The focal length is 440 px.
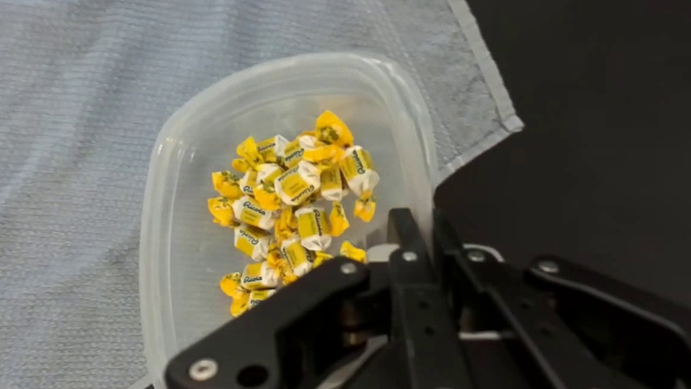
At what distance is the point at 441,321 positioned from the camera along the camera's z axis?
0.092 metres

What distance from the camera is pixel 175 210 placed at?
276 mm

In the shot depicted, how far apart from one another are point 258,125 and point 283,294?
177 millimetres

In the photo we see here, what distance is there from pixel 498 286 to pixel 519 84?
10.19 inches

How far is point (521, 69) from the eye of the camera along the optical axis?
0.325m

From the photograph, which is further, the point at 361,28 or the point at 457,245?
the point at 361,28

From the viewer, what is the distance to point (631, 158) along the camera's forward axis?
0.350m

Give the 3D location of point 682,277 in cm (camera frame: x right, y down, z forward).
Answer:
(27.3, 6.8, 35.8)

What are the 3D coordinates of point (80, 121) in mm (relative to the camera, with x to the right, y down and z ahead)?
(-166, -46, 275)

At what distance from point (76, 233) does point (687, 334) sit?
30.6 centimetres

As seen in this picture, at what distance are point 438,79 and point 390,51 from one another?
1.58 inches

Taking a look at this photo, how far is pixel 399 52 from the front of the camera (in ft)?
1.033

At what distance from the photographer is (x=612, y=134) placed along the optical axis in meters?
0.345

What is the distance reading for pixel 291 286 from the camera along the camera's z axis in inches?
4.40

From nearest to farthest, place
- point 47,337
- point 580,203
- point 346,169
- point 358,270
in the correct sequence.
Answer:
point 358,270 → point 346,169 → point 47,337 → point 580,203

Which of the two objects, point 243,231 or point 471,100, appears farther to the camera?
point 471,100

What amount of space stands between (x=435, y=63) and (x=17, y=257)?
30.4 cm

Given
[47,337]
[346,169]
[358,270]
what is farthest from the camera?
[47,337]

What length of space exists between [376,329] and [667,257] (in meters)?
0.339

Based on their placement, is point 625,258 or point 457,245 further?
point 625,258

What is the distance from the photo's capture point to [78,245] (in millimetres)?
278

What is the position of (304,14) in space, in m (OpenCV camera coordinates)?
(-0.029, -0.125, 0.306)

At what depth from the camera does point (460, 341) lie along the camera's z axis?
92 millimetres
